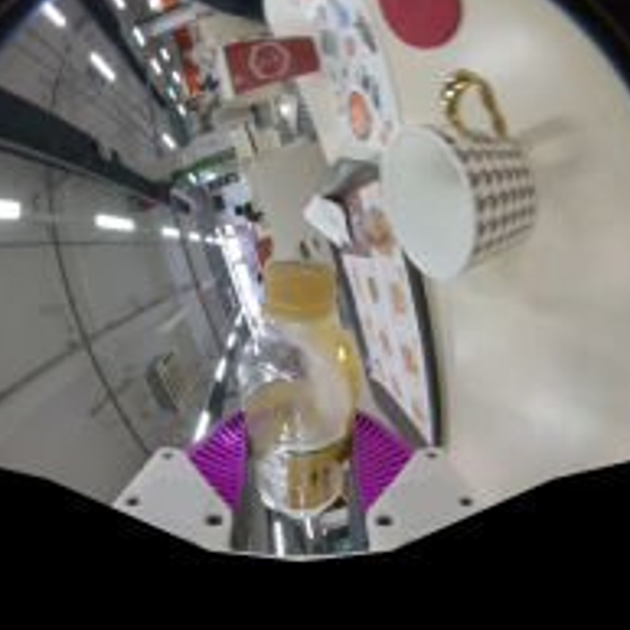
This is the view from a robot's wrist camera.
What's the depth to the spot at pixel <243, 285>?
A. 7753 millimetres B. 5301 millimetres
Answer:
A.
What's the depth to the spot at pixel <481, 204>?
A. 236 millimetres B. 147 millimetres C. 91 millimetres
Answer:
C.
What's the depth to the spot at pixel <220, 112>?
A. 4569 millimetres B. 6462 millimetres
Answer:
A.
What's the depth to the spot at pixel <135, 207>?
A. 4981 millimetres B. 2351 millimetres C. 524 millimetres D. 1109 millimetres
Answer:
A.
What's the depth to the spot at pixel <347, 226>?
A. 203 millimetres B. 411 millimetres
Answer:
B.
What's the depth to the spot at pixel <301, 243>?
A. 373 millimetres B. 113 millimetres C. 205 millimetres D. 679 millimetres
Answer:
D.
